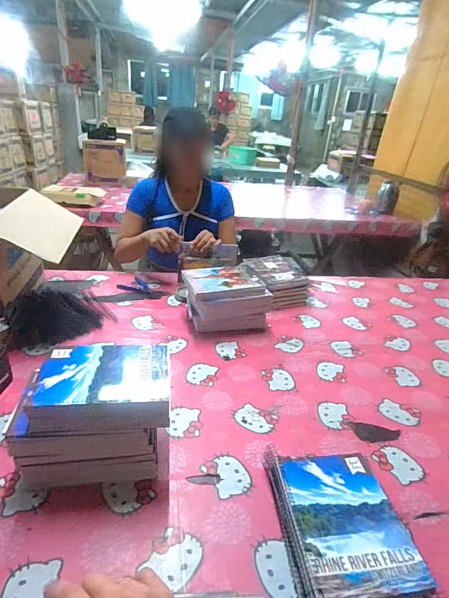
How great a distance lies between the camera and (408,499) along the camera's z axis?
2.039 feet

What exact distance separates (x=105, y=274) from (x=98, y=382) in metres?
0.845

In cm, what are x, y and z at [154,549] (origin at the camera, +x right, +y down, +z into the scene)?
(-9.7, 34.9, 51.0)

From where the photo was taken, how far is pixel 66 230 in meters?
1.024

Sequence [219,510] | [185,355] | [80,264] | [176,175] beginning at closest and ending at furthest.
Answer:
[219,510]
[185,355]
[176,175]
[80,264]

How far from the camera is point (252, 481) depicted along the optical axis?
619 mm

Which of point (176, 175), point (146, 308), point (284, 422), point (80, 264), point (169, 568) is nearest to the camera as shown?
point (169, 568)

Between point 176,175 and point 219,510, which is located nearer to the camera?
point 219,510

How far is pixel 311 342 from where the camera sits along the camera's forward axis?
1.035m

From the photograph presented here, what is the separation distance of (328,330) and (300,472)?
595 mm

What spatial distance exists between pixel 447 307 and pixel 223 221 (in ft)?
2.992

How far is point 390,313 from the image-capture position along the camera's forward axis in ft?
4.069

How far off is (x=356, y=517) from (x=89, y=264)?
2.627 meters

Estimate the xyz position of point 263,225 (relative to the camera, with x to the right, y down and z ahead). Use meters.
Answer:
(0.263, -0.497, 2.462)

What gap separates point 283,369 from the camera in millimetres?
913

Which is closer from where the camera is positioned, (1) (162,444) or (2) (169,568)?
(2) (169,568)

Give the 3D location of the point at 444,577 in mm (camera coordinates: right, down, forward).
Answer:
(312, 395, 519)

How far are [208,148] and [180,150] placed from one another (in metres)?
0.146

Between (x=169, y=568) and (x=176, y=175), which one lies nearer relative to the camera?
(x=169, y=568)

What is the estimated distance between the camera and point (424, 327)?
1.181 meters

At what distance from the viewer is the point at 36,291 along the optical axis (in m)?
1.119

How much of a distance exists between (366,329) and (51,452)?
3.034 ft

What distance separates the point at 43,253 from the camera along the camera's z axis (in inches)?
32.60
